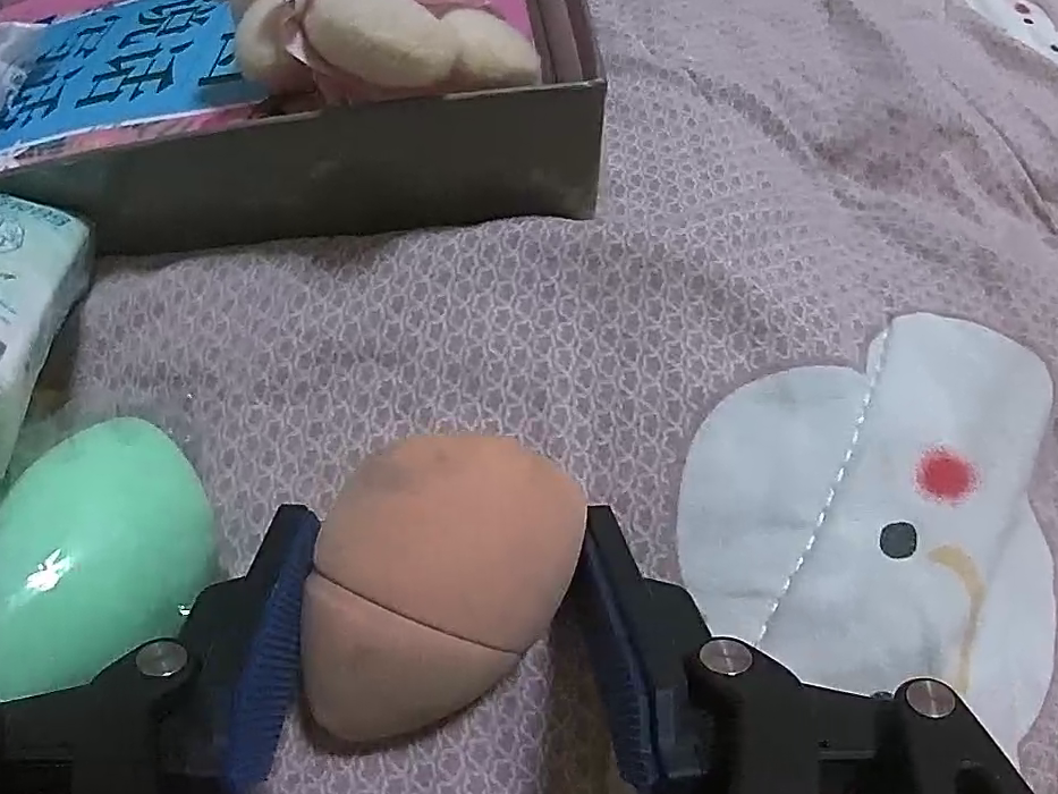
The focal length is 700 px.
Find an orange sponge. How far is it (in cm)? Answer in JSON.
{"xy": [441, 581], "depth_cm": 9.4}
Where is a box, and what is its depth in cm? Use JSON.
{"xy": [350, 201], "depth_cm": 15.4}
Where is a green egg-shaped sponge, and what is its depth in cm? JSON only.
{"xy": [90, 564], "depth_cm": 9.2}
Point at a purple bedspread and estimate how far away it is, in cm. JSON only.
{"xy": [861, 155], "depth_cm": 17.8}
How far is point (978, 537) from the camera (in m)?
0.102
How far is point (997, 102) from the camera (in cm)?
18.4
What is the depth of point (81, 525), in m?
0.095
